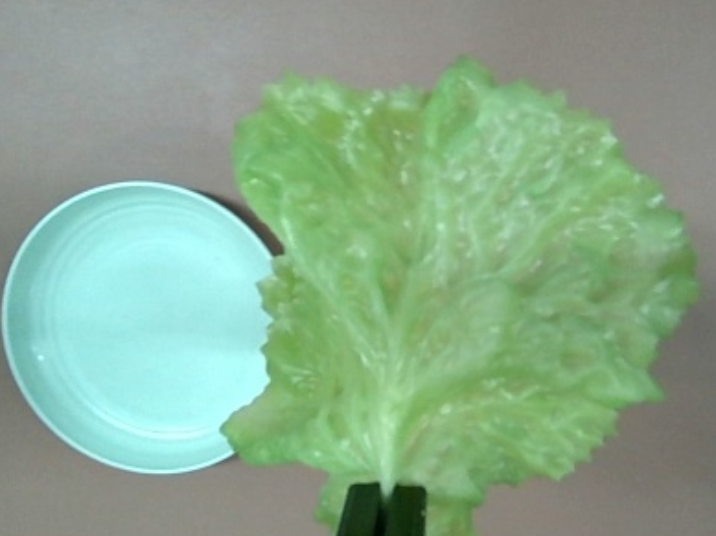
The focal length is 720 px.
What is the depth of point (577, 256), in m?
0.161
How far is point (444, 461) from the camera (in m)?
0.159
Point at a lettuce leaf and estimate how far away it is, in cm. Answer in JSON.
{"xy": [479, 284], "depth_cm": 15.8}
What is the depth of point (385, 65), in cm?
46.3
